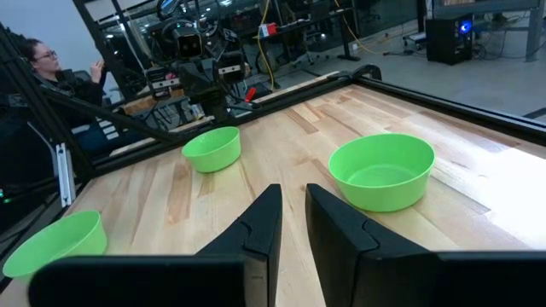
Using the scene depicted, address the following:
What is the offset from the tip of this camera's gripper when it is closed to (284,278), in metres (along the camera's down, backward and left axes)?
(0.108, -0.166, -0.002)

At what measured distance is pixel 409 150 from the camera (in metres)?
0.352

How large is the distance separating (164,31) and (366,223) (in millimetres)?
556

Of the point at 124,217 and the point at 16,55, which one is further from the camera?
the point at 16,55

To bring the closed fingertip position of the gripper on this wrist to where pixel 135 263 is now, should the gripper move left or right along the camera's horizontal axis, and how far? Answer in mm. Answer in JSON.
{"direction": "left", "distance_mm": 27}

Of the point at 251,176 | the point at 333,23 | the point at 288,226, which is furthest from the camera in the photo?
the point at 333,23

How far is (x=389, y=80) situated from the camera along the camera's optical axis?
3172mm

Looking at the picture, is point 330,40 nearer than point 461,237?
No

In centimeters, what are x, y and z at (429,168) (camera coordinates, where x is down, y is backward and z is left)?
(1.8, -28.3, -16.1)

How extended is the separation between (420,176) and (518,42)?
351.6 centimetres

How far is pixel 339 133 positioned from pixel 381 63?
12.195 feet

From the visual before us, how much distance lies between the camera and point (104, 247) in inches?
15.76

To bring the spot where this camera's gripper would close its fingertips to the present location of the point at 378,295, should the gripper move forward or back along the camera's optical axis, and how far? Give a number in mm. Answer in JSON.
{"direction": "back", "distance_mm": 56}

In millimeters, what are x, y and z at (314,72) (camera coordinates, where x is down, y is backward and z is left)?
(-1178, -4141, -627)

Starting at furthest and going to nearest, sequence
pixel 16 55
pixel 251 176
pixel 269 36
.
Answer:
pixel 269 36 → pixel 16 55 → pixel 251 176

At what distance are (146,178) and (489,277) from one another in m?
0.635

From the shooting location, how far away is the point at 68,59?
2111 millimetres

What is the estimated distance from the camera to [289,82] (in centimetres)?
403.3

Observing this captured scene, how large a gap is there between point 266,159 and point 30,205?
0.628m

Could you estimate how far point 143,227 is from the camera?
1.406 ft

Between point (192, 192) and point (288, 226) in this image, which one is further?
point (192, 192)

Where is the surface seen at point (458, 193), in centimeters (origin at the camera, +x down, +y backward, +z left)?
(4.6, -30.6, -20.6)

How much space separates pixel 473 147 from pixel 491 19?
345.7 cm

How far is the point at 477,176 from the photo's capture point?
31.8cm

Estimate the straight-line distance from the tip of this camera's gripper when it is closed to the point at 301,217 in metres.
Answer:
0.247

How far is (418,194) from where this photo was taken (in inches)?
11.81

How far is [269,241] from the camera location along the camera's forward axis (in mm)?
64
